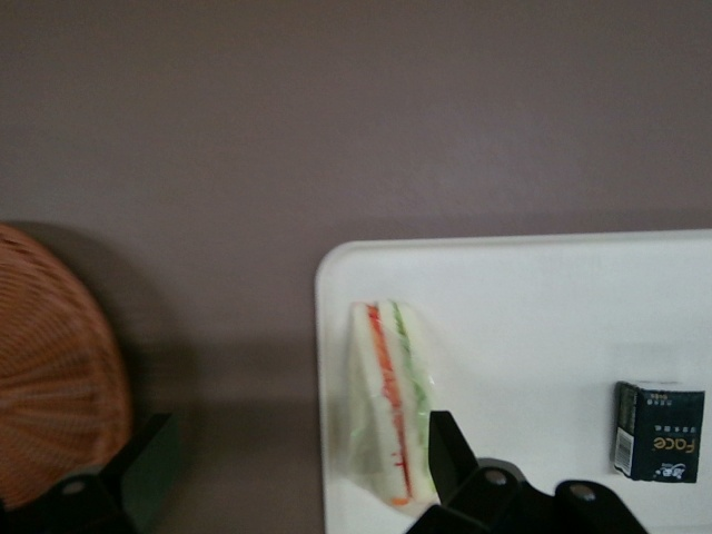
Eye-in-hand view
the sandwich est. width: 7 cm.
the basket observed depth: 34 cm.
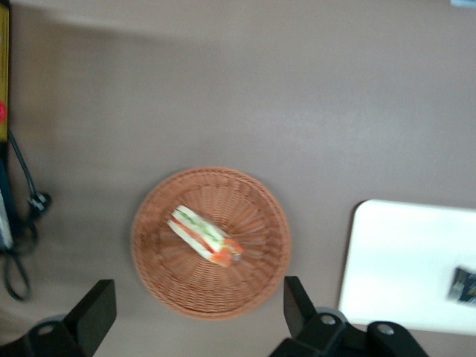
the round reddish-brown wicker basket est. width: 29 cm.
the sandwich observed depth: 48 cm.
